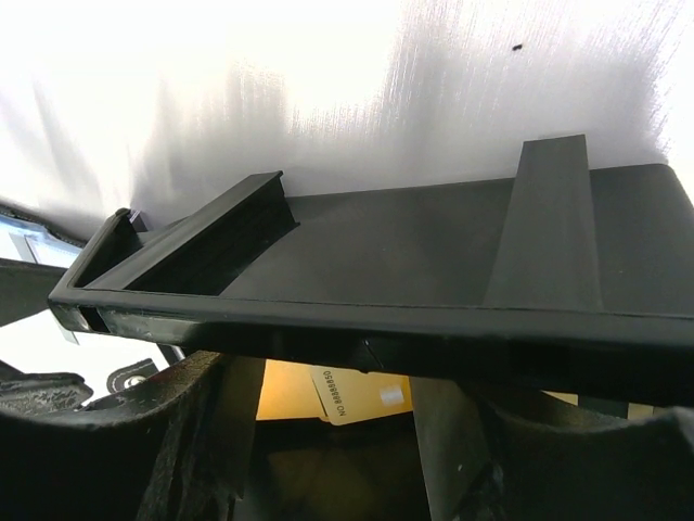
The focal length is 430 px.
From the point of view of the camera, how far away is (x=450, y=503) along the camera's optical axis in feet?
0.296

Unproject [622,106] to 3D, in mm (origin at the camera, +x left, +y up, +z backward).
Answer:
(-65, 37, -98)

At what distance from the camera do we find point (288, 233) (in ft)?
0.413

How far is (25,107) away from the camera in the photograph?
18.3 centimetres

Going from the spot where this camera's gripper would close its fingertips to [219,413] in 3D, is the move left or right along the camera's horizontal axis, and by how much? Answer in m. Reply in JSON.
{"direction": "left", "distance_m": 0.023}

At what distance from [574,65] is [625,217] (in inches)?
1.51

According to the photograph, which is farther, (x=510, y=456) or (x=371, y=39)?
(x=371, y=39)

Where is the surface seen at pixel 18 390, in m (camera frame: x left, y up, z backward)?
(0.109, -0.042, -0.140)

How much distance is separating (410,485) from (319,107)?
0.444 ft

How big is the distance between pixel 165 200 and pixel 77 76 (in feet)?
0.181

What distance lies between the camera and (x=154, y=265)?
0.337 ft

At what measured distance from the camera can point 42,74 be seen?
168 mm

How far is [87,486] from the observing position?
0.049 m

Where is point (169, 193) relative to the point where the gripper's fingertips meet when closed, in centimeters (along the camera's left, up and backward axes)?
(7.0, 4.9, -2.7)

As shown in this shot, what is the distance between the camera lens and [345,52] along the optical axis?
11.7 cm

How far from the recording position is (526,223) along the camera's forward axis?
8.0cm

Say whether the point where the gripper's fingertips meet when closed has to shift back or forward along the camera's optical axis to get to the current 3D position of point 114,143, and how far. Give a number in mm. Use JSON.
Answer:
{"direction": "forward", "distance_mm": 24}

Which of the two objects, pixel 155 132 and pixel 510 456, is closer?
pixel 510 456

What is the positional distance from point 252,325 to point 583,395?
5.3 cm

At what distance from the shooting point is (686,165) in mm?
99

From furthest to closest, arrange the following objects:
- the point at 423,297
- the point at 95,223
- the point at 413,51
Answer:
the point at 95,223 > the point at 413,51 > the point at 423,297

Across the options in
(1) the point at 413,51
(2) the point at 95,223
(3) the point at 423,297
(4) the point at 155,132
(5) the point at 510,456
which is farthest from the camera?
(2) the point at 95,223

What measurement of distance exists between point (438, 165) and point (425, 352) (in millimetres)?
74

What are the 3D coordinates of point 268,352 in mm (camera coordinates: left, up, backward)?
(14, -16, -78)

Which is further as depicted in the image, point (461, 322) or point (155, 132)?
point (155, 132)

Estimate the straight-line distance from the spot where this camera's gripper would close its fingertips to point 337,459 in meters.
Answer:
0.061

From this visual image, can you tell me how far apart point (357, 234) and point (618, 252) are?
60 millimetres
